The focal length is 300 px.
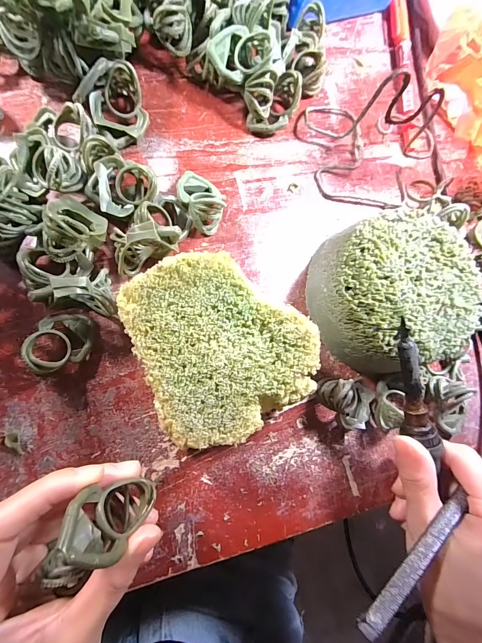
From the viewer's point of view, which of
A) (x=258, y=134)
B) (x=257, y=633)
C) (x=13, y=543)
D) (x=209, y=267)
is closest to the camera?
(x=13, y=543)

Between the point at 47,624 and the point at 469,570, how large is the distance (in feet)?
0.667

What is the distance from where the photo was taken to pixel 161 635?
23.9 centimetres

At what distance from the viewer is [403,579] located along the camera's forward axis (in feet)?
0.486

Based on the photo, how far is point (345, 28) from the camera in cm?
28.4

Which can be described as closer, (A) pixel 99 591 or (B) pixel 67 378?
(A) pixel 99 591

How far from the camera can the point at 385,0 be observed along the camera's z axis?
0.289 meters

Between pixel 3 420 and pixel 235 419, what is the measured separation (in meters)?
0.134

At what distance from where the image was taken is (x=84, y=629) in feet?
0.346

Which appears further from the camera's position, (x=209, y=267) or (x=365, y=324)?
(x=365, y=324)

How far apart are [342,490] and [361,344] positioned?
0.104 metres

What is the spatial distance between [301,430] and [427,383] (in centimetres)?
10.8

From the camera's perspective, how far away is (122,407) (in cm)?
17.8

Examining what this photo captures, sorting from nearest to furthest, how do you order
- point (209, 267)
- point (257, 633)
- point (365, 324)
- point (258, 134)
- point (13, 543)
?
1. point (13, 543)
2. point (209, 267)
3. point (365, 324)
4. point (258, 134)
5. point (257, 633)

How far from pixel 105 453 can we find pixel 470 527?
207 mm

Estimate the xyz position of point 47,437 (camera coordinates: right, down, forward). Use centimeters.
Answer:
(-11.5, 6.9, 16.3)

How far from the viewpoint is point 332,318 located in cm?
20.6

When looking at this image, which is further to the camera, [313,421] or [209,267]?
[313,421]

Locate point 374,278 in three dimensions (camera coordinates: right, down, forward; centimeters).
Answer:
(7.9, -2.5, 19.3)

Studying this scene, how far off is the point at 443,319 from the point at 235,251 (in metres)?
0.141

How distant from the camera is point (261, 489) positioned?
192 mm

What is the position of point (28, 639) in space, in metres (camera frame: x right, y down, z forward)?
(-0.083, 0.124, 0.100)

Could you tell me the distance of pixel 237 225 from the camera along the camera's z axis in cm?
22.5
